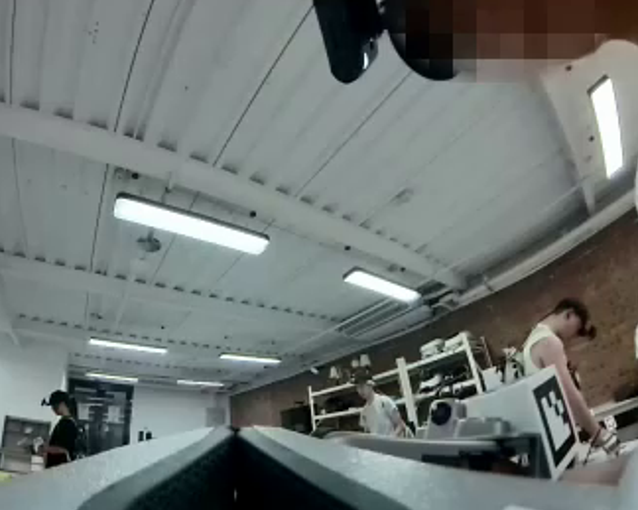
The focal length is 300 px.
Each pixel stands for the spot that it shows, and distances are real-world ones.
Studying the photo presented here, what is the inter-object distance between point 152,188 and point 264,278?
1815mm

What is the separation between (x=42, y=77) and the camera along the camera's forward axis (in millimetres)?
1141

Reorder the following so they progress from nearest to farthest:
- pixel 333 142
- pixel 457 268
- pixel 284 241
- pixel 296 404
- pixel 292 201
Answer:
pixel 333 142
pixel 292 201
pixel 284 241
pixel 457 268
pixel 296 404

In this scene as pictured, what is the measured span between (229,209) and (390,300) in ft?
9.704

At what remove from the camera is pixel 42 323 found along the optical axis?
11.201 ft

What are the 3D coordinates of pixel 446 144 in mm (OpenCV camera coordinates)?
(1028, -869, 2364)

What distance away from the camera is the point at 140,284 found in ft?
10.316

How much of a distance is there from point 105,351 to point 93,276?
2.340m

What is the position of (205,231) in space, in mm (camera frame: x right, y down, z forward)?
(-816, -186, 2068)

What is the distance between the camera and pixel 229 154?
2041mm

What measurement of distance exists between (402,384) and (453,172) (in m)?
2.959

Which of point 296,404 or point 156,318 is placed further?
point 296,404

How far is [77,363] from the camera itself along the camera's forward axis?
3.997 meters

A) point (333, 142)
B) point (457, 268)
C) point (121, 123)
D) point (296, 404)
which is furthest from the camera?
point (296, 404)

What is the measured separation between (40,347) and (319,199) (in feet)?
18.260

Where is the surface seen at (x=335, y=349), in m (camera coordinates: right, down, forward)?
(0.350, 1.727, 5.417)

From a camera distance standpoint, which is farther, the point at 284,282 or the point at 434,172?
the point at 284,282

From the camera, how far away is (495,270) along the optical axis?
410.7 centimetres

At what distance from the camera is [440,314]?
183.92 inches

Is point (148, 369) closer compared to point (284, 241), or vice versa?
point (284, 241)

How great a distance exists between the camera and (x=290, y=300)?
4.159 meters

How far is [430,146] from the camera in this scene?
235.7 cm

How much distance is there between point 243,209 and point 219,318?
2.241m
